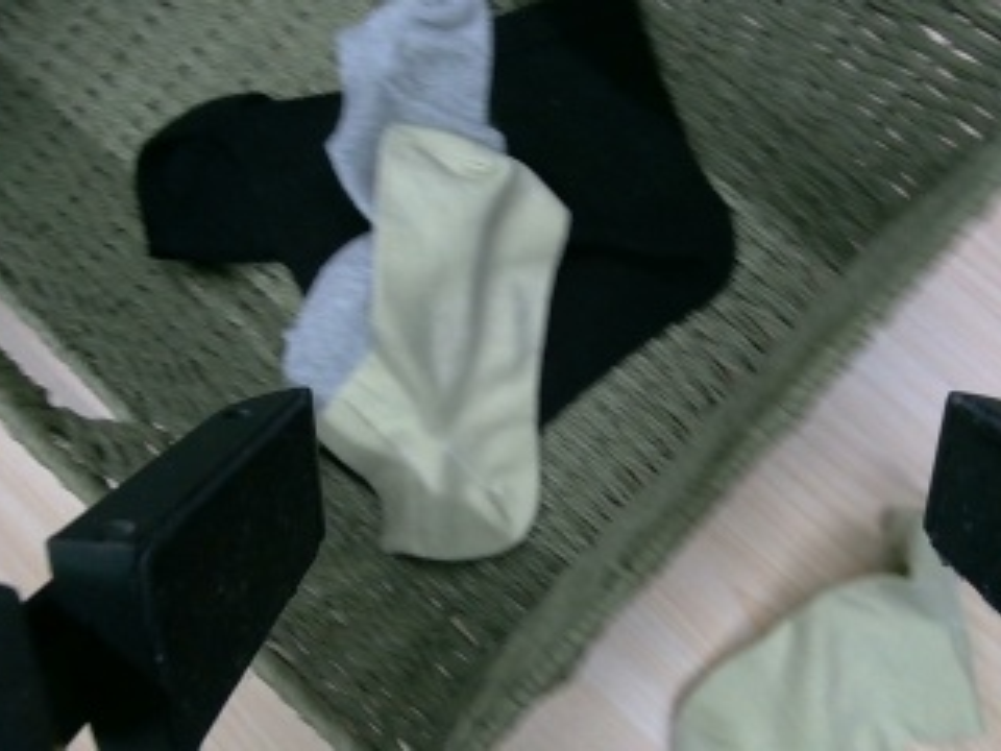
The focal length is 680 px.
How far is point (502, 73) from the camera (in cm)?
28.7
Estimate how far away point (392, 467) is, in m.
0.266
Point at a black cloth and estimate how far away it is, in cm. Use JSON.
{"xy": [242, 195], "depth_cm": 28.8}
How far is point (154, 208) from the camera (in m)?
0.290
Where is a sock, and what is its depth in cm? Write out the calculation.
Pixel: (849, 680)
Opposite edges: (719, 663), (963, 620)
Span in the image = √((963 − 719)² + (663 − 620)²) = 248 px
Actual span ≈ 9.8 cm
Depth = focal length × actual span ÷ span in the image = 680 × 9.8 ÷ 248 = 26.9 cm
